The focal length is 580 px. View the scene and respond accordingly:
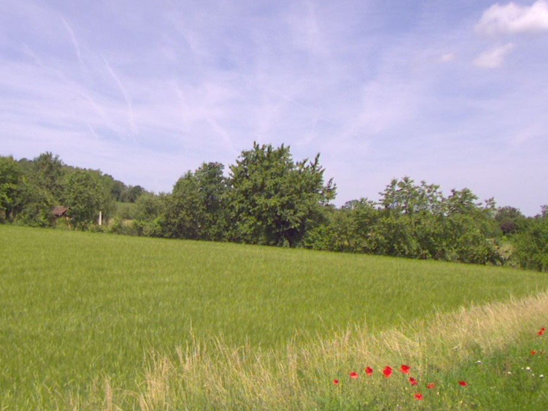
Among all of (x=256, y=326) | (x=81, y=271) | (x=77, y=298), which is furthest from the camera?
(x=81, y=271)

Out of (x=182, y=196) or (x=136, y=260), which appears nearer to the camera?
(x=136, y=260)

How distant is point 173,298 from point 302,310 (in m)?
3.63

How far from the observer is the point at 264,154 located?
174 feet

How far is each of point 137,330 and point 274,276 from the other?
12069 mm

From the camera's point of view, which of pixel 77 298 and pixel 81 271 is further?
pixel 81 271

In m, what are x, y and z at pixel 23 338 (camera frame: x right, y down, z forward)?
(-4.70, 2.42, 10.31)

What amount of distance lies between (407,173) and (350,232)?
6.43 metres

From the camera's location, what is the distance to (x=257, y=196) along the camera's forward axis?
168 ft

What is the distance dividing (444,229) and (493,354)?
3790cm

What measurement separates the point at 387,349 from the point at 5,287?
35.4 ft

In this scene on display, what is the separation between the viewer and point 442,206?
4953 cm

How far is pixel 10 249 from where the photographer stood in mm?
27936

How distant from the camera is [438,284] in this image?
24979 millimetres

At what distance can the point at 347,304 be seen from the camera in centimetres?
1746

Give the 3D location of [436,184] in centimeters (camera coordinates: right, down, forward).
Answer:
(1265, -152, 5004)

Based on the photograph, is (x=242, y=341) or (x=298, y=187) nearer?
(x=242, y=341)

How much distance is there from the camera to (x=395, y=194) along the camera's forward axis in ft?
173

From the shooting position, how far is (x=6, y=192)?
5916 cm

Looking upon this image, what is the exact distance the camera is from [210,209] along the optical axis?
5279 centimetres

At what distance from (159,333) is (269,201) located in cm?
3871

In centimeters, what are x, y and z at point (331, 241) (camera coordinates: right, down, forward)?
(470, 301, 5133)

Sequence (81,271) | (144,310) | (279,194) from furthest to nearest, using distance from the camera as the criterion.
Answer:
(279,194)
(81,271)
(144,310)
